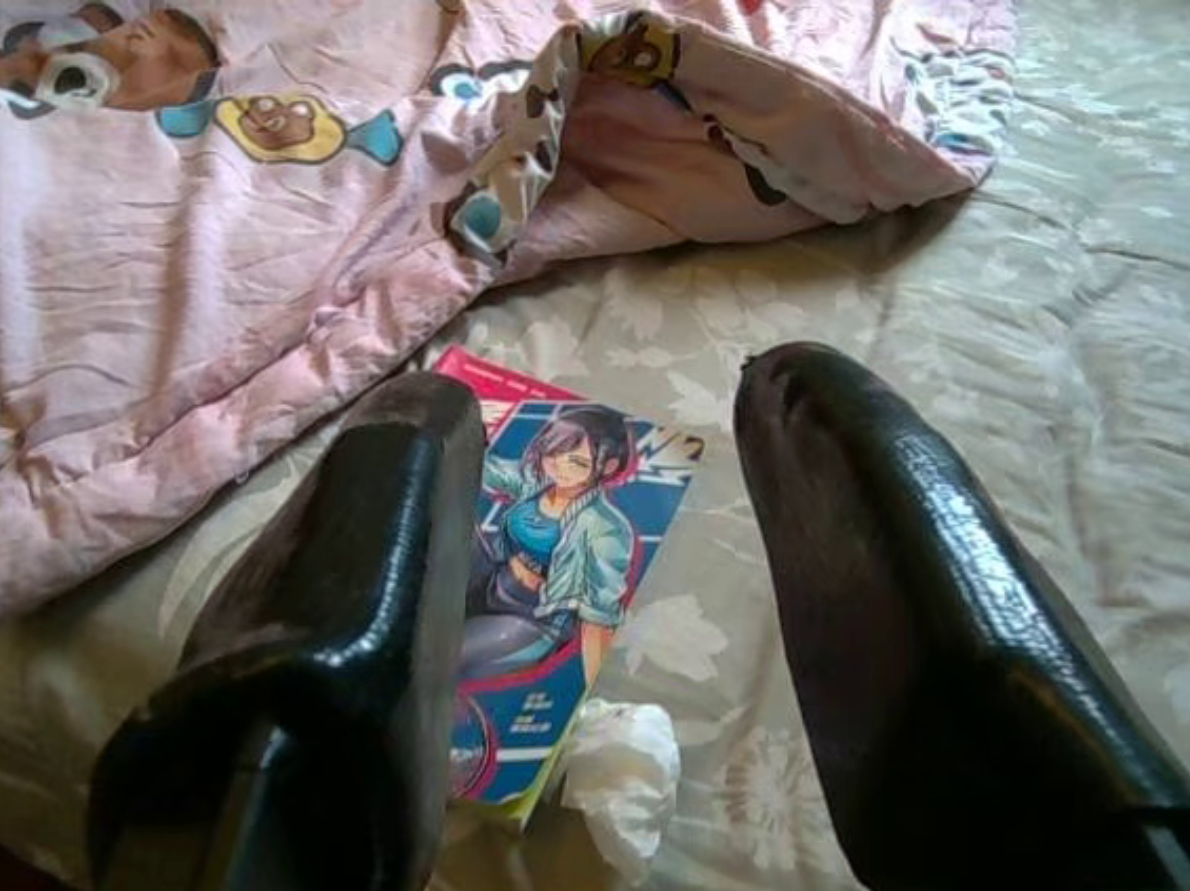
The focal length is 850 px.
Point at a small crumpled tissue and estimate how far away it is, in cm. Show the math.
Pixel: (622, 780)
Edge pixels: (610, 862), (628, 703)
Span in the image = sqrt((628 - 610)^2 + (862 - 703)^2) = 160 px
Actual span ≈ 5.8 cm
Depth = focal length * actual span / span in the image = 850 * 5.8 / 160 = 30.8 cm
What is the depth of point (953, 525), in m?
0.063
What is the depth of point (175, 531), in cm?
37.6
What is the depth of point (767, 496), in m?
0.092
